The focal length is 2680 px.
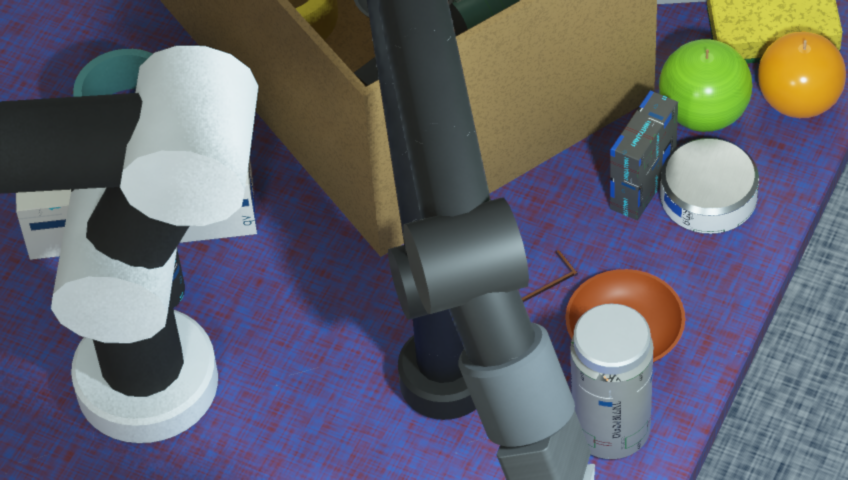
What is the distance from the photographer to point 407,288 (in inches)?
82.72

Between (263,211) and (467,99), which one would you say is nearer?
(467,99)

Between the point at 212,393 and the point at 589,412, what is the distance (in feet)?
1.068

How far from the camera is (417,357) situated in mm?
2218

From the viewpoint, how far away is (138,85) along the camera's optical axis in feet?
6.556

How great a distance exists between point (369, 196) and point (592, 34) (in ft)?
0.779

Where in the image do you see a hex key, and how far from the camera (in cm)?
(555, 282), 231.3 cm

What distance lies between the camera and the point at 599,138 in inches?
94.86

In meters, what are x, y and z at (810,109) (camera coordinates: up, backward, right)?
(0.116, -2.374, 0.342)

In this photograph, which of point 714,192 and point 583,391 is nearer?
point 583,391

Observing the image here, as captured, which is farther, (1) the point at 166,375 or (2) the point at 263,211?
(2) the point at 263,211

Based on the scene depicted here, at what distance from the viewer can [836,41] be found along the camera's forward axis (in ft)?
7.990

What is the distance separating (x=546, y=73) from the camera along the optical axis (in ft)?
7.554

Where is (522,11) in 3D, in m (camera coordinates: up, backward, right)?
(0.189, -2.218, 0.081)

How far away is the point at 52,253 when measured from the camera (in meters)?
2.356

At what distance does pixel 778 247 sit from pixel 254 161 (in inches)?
18.68

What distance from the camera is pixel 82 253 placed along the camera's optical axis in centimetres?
208.3

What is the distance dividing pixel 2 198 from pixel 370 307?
35.7 centimetres

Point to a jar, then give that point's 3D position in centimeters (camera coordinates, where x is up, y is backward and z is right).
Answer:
(612, 379), at (-11.0, -210.9, 14.8)
